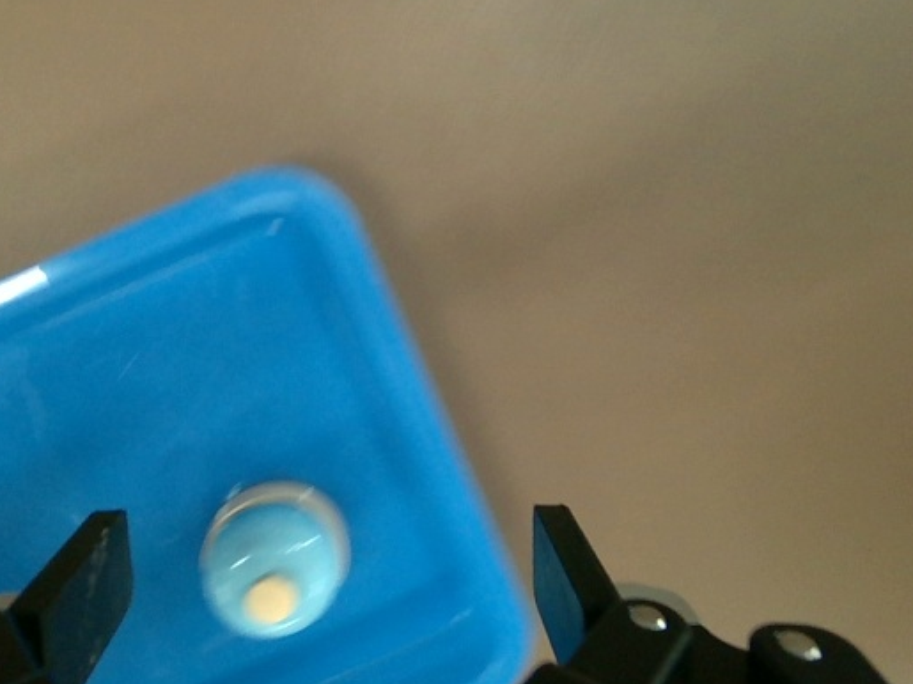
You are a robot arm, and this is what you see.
1. Quick one: fingertip distance to the bell?
14.5 cm
